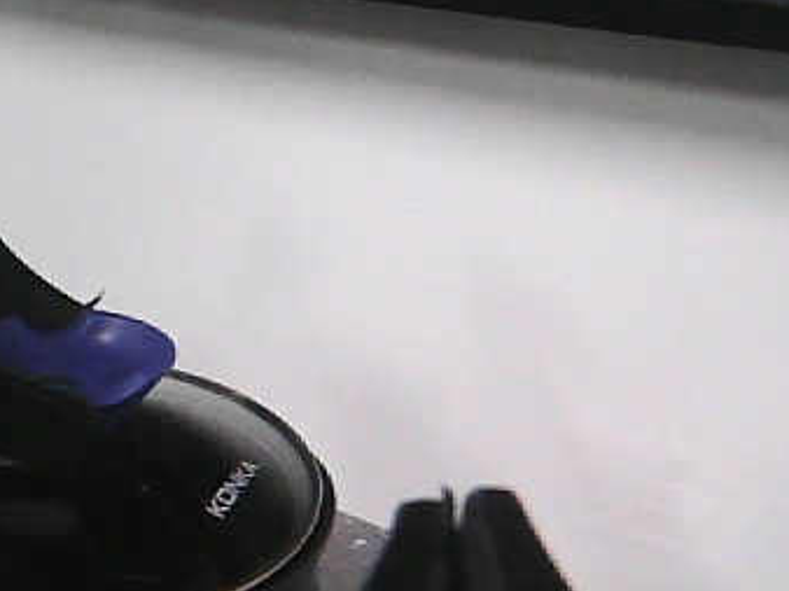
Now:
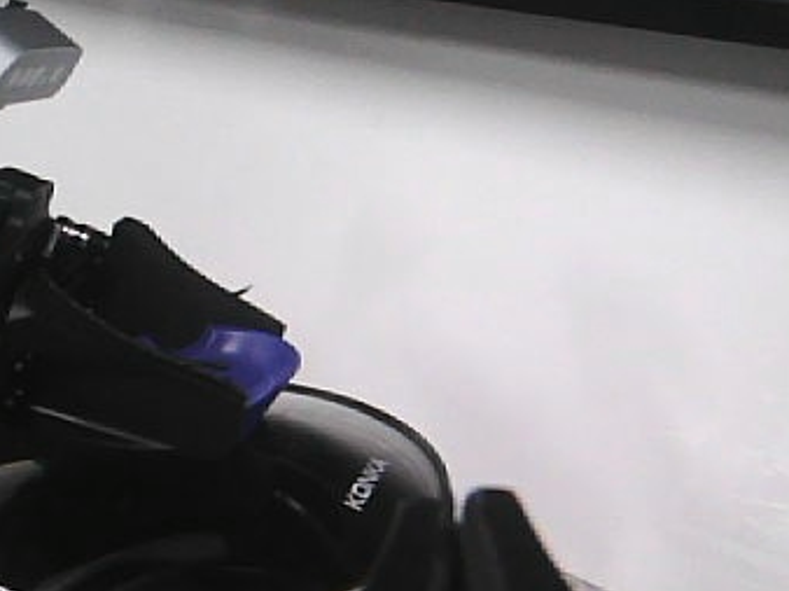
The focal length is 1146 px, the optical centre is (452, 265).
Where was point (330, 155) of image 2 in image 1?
[221, 153]
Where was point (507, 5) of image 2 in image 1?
out of view
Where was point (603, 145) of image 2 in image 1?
[493, 137]
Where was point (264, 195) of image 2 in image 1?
[155, 195]
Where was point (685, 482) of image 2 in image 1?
[583, 467]
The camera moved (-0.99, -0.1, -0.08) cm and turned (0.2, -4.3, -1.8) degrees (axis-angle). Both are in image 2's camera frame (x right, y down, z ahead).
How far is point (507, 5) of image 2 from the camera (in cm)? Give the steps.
In image 1: out of view, so can't triangulate
Estimated depth ≈ 51.8 cm
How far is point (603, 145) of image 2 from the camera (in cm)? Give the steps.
In image 1: (493, 137)
Lens distortion: small
Corrected for the turn = (493, 137) rotated by (-0.2, 4.3, 1.8) degrees = (583, 143)
Disparity in x = 583 - 603 = -20 px
Pixels from centre = 583 - 452 = 131 px
Depth = (focal length · move right - pixels from centre · move ahead) / disparity = (1146 · (-0.99) - 131 · (-0.08)) / (-20) = (-1134.54 - (-10.48)) / (-20) = -1124.06 / (-20) = 56.2 cm
